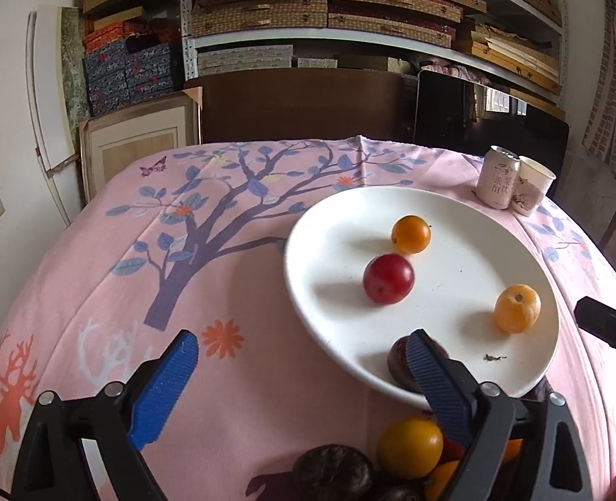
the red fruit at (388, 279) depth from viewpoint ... 7.2 inches
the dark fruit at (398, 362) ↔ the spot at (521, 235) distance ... 12.2 inches
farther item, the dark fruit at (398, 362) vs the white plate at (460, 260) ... the white plate
